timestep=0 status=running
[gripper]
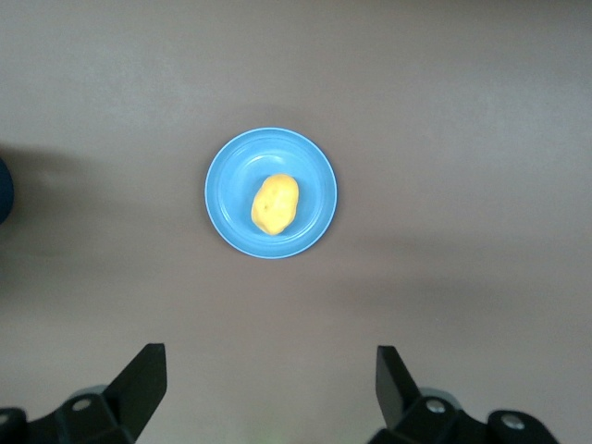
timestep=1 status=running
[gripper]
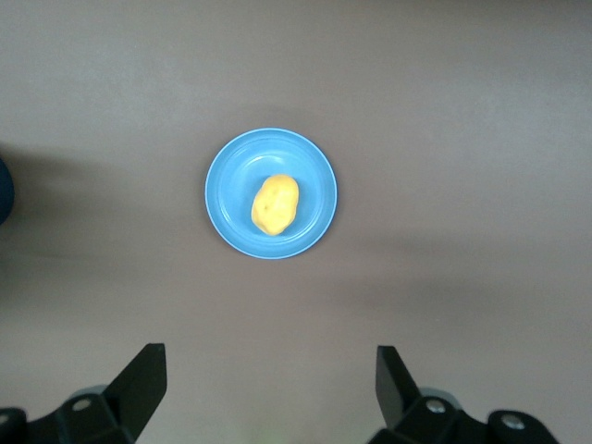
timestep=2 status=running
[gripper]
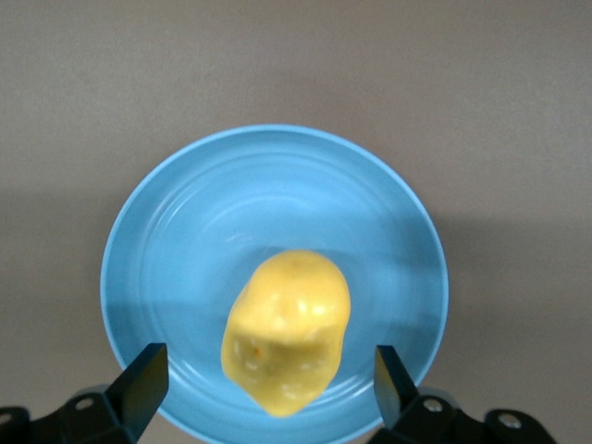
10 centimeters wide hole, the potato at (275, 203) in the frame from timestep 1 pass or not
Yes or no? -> yes
